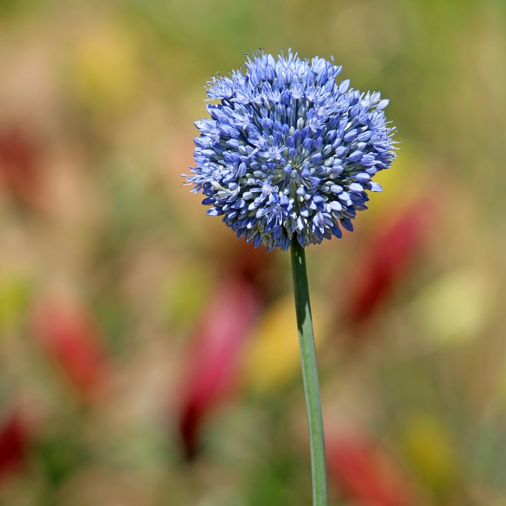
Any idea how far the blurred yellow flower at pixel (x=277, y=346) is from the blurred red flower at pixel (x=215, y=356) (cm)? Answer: About 2.6 cm.
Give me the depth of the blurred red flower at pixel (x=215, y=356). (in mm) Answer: About 337 mm.
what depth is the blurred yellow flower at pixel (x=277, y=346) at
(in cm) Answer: About 35.3 cm.
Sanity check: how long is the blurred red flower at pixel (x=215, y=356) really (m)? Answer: About 0.060 m.
